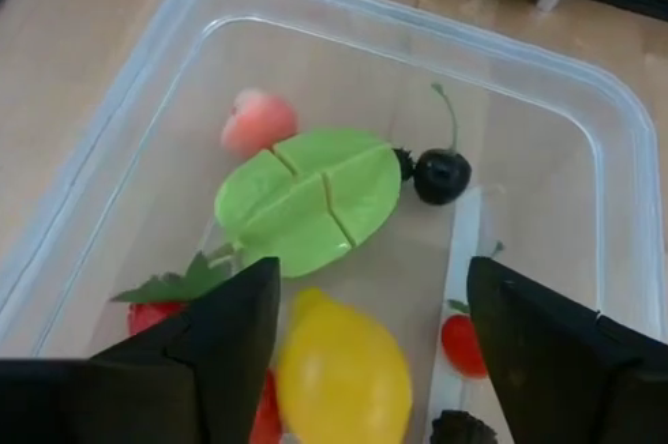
aim check on the dark cherry, tolerance 1 cm Answer: Nope
Is the green leaf positioned less than 2 cm from the arm's fingertips? Answer: Nope
Along the approach vector, what's the offset from the TCP to the dark cherry? (in centimeters) Roughly is fine. Answer: It's 8 cm.
Are you pointing at the yellow lemon closely enough that the miss is under 2.8 cm? Answer: Nope
